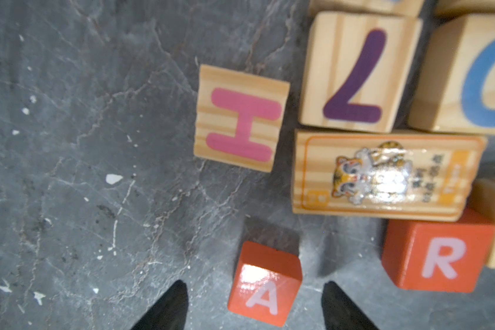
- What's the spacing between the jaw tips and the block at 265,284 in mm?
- 8 mm
